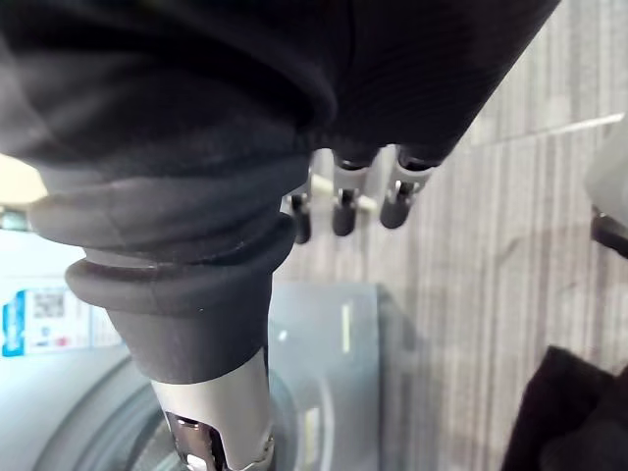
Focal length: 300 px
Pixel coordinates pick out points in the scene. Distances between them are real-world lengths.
### How far off is the spot at [581, 272] from the spot at [207, 387]?
~0.611 meters

### i need the depth for the spot at [621, 291]
~0.437 meters

### the depth at the spot at [377, 374]?
~0.720 meters

### At what distance from the camera does the spot at [342, 448] appear?
~0.665 meters

### So how far away from us is the spot at [581, 272] in this picture?
~0.469 meters

### Looking from the camera, how much further away is the spot at [207, 387] than the spot at [113, 81]?
~0.033 meters

